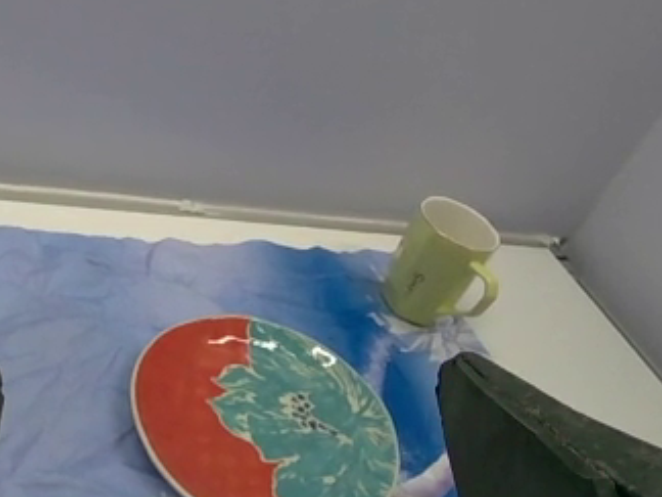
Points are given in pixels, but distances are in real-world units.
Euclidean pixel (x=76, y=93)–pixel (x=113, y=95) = 3.4 cm.
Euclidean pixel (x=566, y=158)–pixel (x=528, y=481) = 95.3 cm.
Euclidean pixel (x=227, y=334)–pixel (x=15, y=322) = 17.2 cm.
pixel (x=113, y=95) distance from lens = 72.7 cm.
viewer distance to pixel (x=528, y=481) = 10.7 cm.
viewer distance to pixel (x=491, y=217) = 103.7 cm.
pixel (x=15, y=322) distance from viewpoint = 58.8 cm.
